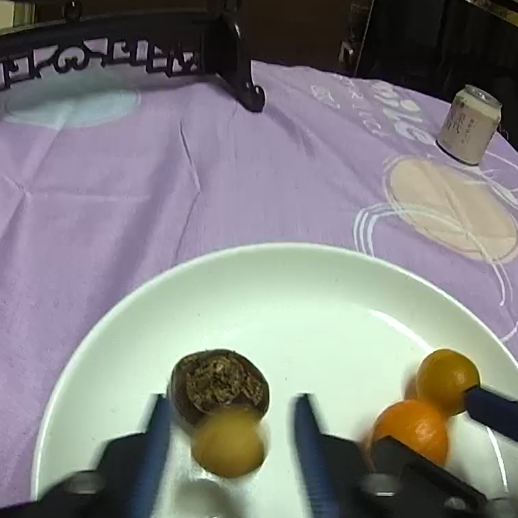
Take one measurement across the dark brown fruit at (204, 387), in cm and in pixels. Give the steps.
Physical size ≈ 4.3 cm
Opposite edges: (169, 390), (266, 382)
Size in the image = √((266 - 169)² + (390 - 382)²) = 97 px
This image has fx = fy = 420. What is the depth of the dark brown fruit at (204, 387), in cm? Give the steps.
Distance = focal length · physical size / size in the image = 420 · 4.3 / 97 = 18.6 cm
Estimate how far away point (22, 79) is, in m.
0.34
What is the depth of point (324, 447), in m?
0.09
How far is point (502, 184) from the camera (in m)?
0.42
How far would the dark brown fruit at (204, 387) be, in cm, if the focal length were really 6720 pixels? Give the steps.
Distance = focal length · physical size / size in the image = 6720 · 4.3 / 97 = 297.9 cm
